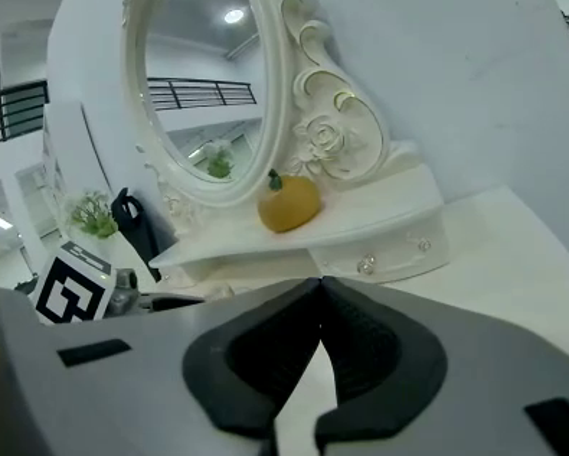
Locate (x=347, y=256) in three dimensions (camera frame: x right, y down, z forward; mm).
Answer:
(74, 35, 256)

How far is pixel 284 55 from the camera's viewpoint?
0.856ft

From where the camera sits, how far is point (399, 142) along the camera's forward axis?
0.912 ft

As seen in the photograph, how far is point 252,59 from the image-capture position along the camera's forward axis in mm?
340

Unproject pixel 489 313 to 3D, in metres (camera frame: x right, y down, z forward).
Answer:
(0.172, 0.089, 0.144)

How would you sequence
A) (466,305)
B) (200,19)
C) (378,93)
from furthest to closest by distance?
(200,19)
(378,93)
(466,305)

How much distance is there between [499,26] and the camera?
0.122 m

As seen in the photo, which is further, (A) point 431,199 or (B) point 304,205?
(B) point 304,205

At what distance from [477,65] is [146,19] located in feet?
2.620

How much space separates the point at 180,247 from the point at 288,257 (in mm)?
337

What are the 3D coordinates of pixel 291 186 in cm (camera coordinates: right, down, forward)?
(0.9, -5.7, 30.2)

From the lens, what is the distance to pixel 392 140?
0.292 meters

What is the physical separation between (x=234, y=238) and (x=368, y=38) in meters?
0.420

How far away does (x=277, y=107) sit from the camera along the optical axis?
31.2 centimetres

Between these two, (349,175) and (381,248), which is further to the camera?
(349,175)

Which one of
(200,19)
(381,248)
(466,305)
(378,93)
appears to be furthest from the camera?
(200,19)

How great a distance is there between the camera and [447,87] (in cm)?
21.3

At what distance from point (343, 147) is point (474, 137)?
0.684ft

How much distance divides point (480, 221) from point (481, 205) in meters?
0.042

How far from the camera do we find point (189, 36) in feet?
1.281

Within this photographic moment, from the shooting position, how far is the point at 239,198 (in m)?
0.461

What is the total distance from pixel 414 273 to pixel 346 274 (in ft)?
0.275

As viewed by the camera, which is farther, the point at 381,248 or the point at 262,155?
the point at 262,155
